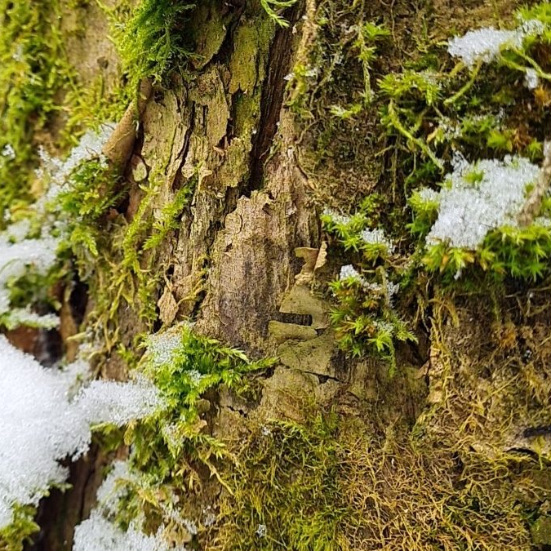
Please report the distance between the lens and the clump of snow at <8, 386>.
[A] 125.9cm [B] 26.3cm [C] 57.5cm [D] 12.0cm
B
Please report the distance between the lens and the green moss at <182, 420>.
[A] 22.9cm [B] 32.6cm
A
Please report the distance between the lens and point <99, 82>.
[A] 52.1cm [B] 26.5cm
B
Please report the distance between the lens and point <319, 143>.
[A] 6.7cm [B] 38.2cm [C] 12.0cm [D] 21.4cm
D
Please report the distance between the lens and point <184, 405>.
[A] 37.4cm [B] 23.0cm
B
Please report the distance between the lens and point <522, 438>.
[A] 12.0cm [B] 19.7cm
B
